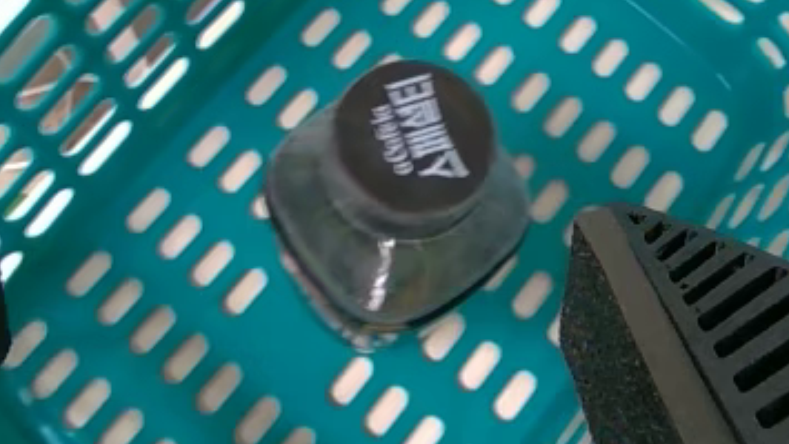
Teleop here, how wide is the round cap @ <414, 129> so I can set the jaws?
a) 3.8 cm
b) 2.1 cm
a
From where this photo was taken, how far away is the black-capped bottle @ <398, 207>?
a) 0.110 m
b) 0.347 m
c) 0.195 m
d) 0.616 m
c
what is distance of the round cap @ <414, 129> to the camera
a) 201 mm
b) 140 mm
a
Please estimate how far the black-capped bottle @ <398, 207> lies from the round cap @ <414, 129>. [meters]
0.019 m
